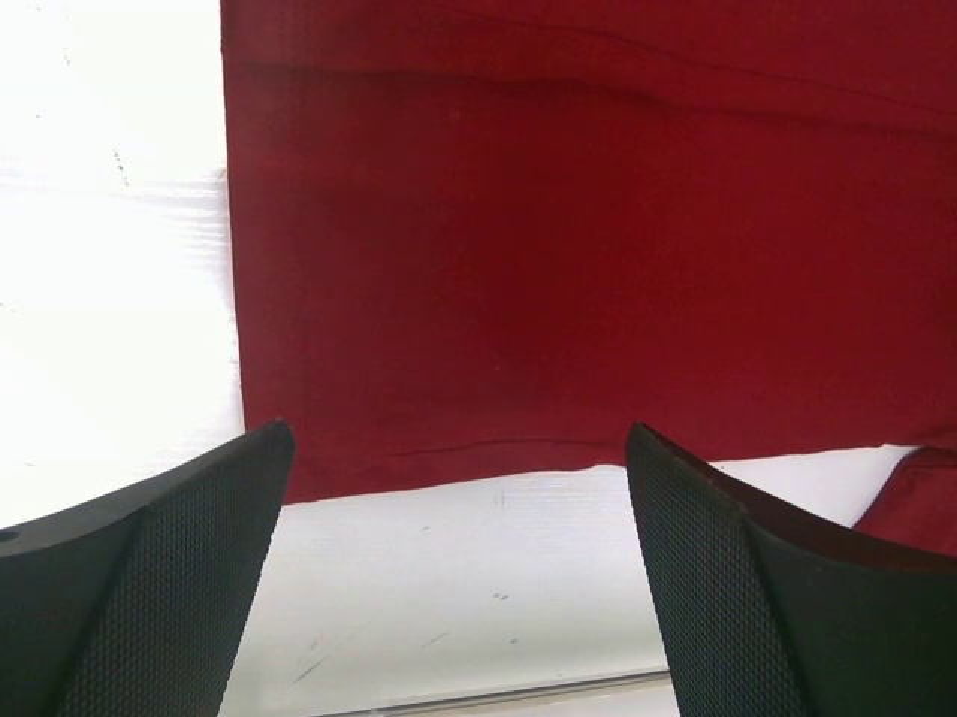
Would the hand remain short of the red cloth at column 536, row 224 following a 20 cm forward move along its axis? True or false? false
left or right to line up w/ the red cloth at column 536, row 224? Right, as far as I can tell.
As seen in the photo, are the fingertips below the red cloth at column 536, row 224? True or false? True.
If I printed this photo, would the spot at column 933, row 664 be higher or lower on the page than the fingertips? The spot at column 933, row 664 is lower in the photo.
